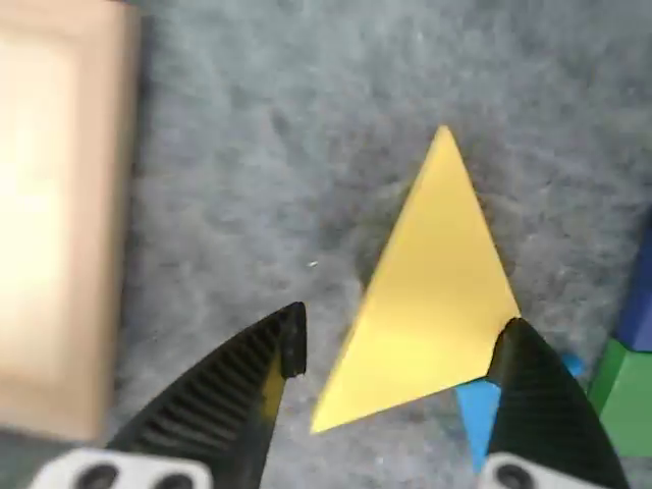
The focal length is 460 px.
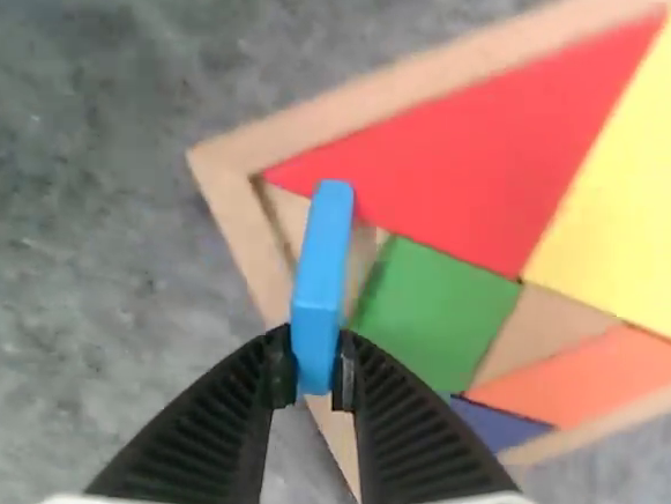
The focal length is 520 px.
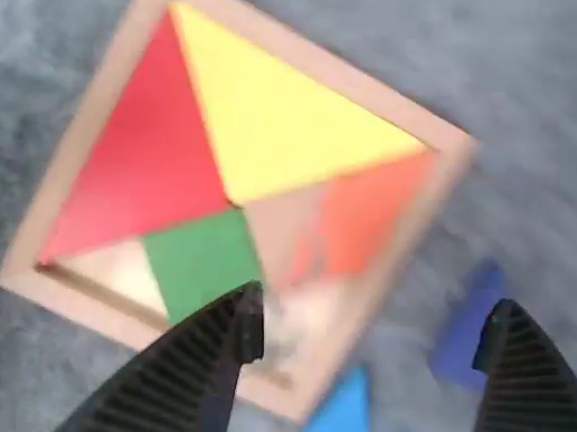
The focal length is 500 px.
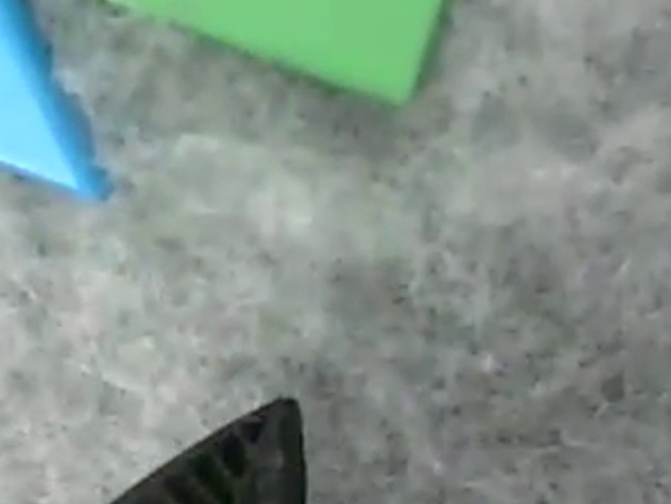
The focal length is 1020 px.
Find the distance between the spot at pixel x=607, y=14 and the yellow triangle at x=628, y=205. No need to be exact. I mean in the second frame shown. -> 46 millimetres
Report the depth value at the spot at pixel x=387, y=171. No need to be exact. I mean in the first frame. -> 119 millimetres
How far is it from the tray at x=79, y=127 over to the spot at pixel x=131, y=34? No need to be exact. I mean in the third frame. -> 36 millimetres
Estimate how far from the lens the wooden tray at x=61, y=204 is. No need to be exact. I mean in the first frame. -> 125 millimetres
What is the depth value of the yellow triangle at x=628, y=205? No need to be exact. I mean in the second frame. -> 131 millimetres
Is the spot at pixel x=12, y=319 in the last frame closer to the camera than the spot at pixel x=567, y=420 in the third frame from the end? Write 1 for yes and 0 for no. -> 1
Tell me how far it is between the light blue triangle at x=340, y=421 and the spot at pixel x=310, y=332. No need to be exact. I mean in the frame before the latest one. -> 36 millimetres
